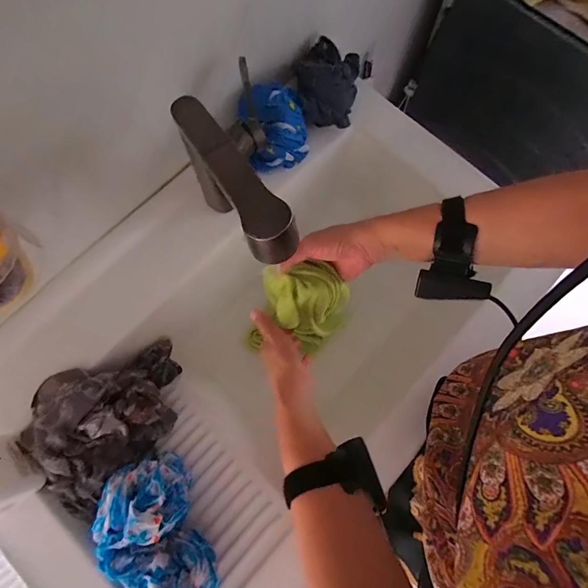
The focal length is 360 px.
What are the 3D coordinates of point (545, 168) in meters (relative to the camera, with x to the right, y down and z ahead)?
(0.545, -0.272, 0.781)

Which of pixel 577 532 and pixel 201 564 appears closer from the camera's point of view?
pixel 577 532

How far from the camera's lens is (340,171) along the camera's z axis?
0.646 m

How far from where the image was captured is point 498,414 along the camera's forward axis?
288 mm

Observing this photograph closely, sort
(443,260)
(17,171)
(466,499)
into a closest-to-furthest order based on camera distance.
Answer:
(466,499), (443,260), (17,171)

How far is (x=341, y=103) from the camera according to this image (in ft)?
1.741

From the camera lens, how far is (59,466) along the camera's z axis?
0.441 metres

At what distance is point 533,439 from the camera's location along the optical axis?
0.757ft

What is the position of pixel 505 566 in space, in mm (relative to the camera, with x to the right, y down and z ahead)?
(117, 150, 198)

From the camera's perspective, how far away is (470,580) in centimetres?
21.9

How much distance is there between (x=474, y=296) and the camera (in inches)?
14.50

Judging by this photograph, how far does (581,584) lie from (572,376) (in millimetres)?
109

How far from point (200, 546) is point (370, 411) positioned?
26.5cm

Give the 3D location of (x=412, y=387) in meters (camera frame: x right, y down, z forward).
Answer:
(0.167, 0.132, 0.507)

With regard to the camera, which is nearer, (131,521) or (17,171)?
(131,521)

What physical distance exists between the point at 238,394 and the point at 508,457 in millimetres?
491

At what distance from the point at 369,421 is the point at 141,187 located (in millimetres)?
465

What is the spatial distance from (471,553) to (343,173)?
0.569 m

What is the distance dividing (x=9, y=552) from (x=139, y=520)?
17.5cm

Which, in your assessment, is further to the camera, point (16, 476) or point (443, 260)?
point (16, 476)

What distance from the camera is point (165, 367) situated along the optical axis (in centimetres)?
54.5

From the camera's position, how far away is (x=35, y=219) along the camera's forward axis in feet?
1.544

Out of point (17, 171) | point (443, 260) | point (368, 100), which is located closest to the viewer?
point (443, 260)
